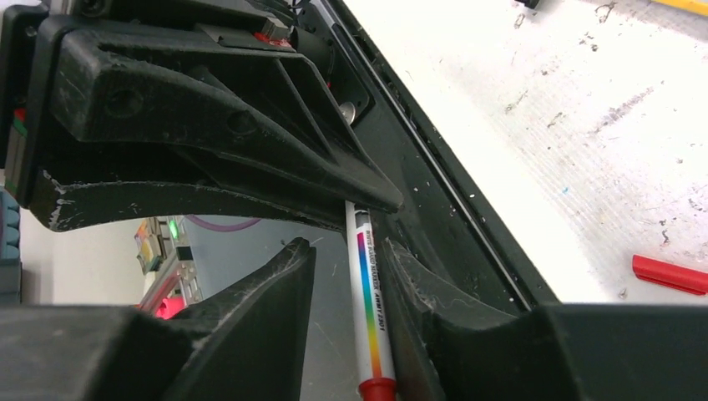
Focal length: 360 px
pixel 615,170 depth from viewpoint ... 0.244 m
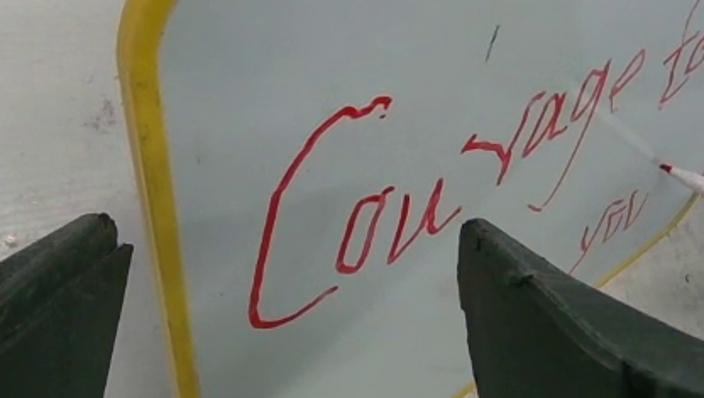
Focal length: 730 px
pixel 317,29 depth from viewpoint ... 0.149 m
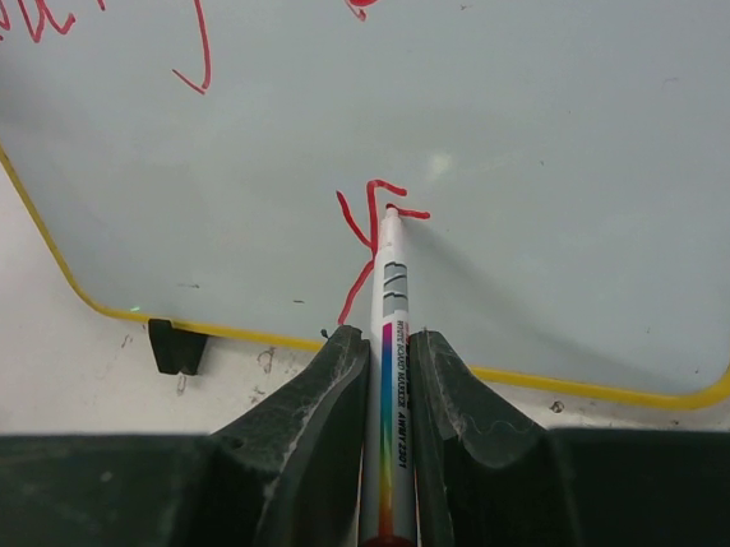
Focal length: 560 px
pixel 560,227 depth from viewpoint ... 0.167 m
